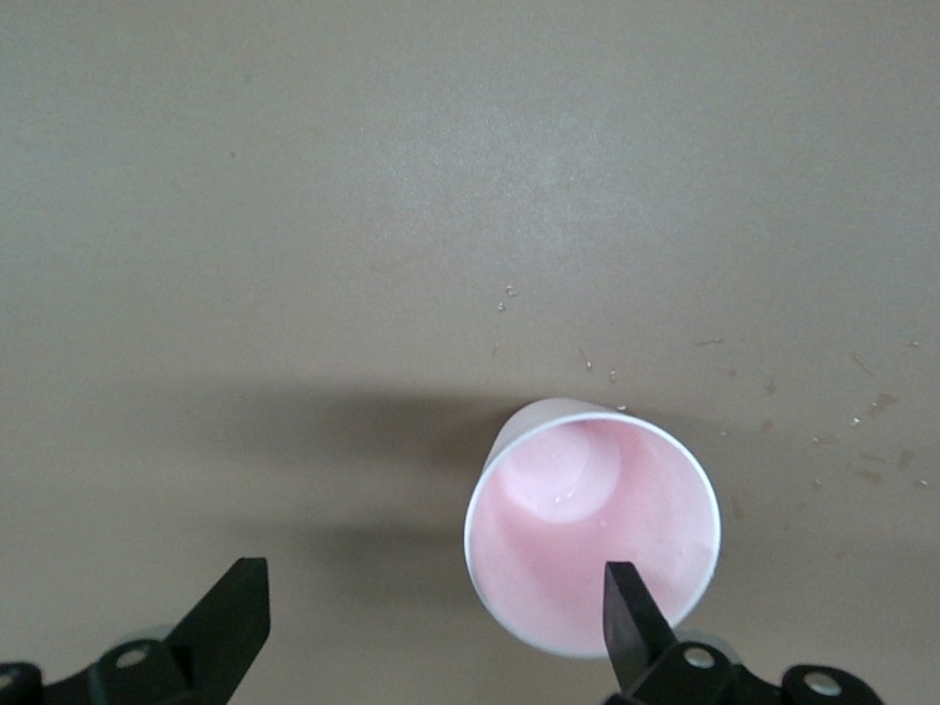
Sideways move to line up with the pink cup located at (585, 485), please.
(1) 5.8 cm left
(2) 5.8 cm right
(2) 5.8 cm right
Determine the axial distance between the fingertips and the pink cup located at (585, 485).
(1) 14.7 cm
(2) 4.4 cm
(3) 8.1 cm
(3) 8.1 cm
